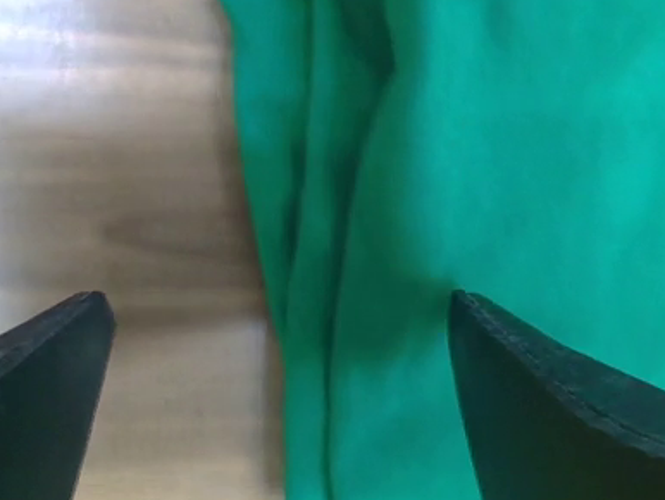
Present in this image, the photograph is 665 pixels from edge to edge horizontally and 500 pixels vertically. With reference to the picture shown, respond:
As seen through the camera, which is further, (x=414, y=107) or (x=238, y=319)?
(x=238, y=319)

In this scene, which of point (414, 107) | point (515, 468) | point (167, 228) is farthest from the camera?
point (167, 228)

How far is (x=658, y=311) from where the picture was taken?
163mm

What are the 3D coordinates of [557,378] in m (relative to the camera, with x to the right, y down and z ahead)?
(0.031, 0.018, 0.095)

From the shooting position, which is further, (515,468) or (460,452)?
(460,452)

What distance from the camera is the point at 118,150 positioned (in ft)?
0.47

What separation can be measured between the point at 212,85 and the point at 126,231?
0.126 ft

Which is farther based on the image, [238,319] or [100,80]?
[238,319]

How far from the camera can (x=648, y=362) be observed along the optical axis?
16.5 centimetres

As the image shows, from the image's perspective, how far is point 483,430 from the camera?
4.97 inches

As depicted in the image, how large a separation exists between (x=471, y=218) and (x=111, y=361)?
0.09 meters

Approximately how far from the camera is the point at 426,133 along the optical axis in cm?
13.3

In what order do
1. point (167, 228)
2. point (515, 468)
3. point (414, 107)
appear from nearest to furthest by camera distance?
point (515, 468)
point (414, 107)
point (167, 228)

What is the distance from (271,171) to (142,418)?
2.81 inches

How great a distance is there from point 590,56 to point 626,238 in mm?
44

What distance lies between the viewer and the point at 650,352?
16.5 cm

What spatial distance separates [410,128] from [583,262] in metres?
0.06

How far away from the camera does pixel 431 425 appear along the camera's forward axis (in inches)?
6.35

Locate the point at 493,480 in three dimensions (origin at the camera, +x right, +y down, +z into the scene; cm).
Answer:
(2.8, 4.0, 12.1)

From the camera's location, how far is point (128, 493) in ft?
0.57

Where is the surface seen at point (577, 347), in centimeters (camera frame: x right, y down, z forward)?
(5.7, 2.3, 16.1)

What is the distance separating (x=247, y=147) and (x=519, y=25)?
62 millimetres

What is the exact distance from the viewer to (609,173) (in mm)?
151
